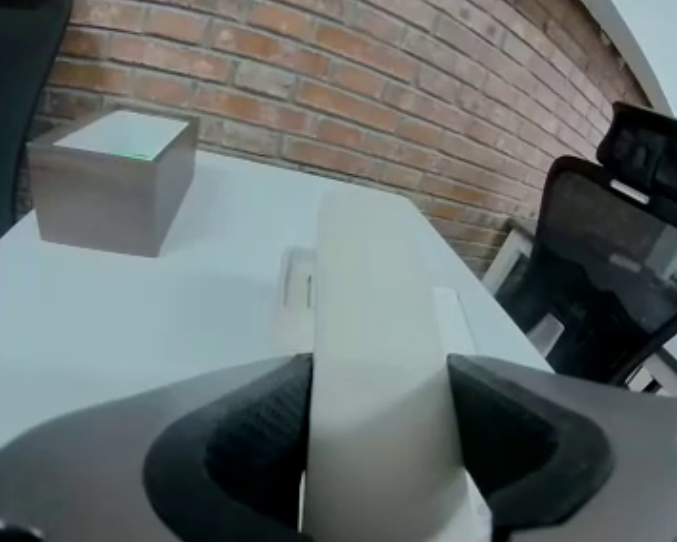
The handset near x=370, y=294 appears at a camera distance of 4.2 inches.
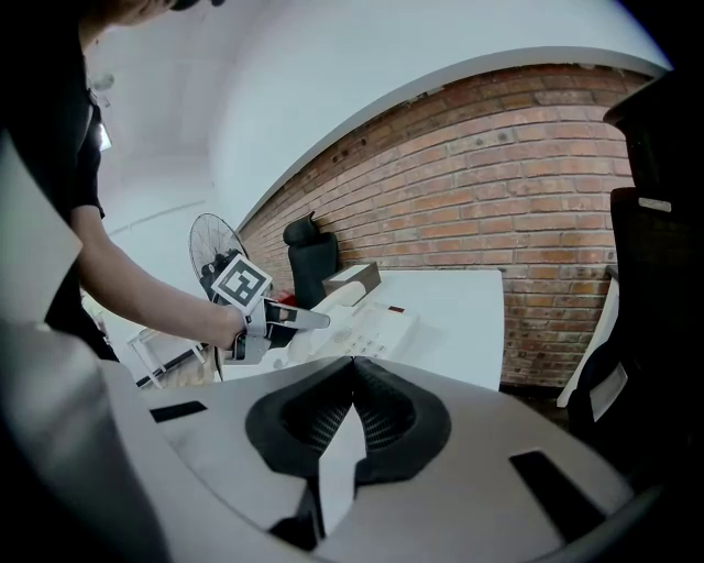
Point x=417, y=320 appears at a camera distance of 12.3 inches.
